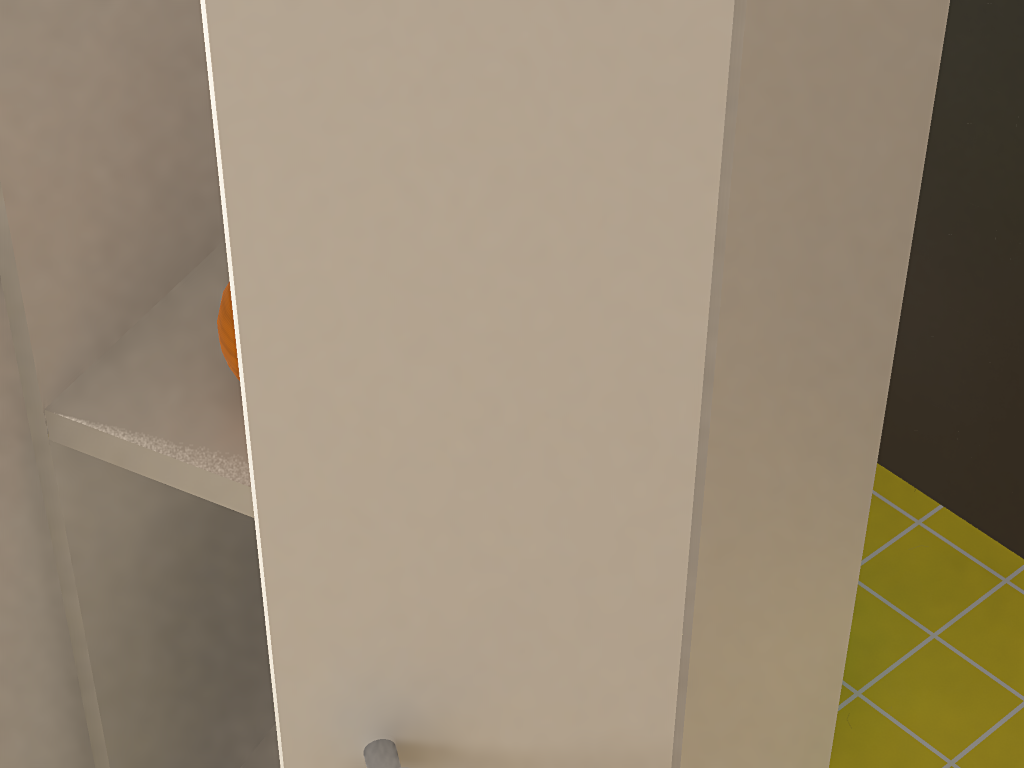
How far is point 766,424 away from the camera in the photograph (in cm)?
64.3

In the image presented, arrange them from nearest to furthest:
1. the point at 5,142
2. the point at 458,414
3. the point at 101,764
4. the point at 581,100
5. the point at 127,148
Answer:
the point at 581,100
the point at 458,414
the point at 5,142
the point at 127,148
the point at 101,764

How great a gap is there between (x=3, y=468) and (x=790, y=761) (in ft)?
1.151

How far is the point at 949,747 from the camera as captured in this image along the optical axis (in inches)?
39.46

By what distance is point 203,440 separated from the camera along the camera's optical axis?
28.33 inches

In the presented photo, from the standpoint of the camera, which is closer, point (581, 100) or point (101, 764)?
point (581, 100)

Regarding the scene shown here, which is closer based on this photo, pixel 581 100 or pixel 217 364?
pixel 581 100

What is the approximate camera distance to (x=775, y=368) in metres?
0.632

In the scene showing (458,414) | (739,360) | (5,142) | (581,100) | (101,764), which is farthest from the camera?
(101,764)

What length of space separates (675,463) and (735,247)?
65 mm

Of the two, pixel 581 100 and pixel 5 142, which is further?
pixel 5 142

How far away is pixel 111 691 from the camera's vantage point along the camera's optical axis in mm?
838

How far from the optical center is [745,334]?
0.588 metres

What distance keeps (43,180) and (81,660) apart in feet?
0.717

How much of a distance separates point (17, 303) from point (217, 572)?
221mm

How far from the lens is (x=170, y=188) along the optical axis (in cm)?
76.3

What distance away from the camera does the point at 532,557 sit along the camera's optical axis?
0.586 m

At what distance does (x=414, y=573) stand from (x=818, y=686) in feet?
1.083

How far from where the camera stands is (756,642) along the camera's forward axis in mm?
726

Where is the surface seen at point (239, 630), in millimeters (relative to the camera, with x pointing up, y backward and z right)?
(-110, -927, -122)

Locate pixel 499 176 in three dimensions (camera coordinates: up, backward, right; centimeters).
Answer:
(5.0, -50.0, -0.3)

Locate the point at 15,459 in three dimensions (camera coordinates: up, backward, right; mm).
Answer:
(-26, -716, -171)
